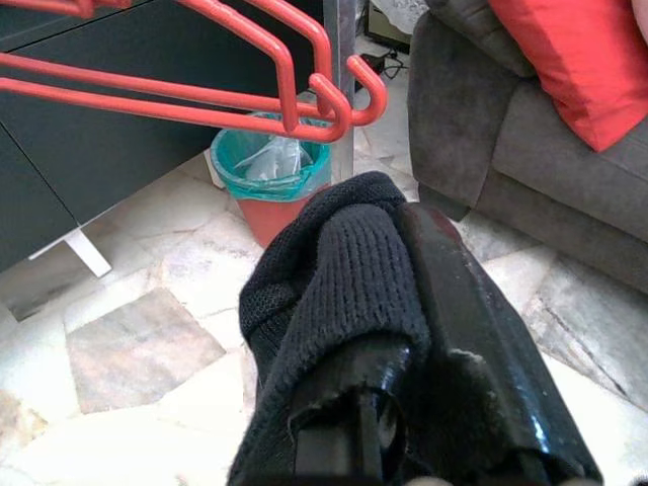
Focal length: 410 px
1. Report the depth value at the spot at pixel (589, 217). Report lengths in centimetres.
Depth: 72.2cm.
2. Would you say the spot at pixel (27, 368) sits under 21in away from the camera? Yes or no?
no
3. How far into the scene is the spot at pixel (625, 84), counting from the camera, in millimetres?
547mm or so.
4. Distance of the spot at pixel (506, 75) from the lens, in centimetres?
The spot at pixel (506, 75) sits about 67.5cm away.
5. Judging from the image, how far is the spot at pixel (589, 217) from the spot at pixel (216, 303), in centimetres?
The distance is about 74.5cm.
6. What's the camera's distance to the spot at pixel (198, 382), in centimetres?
Looks like 78.9cm.
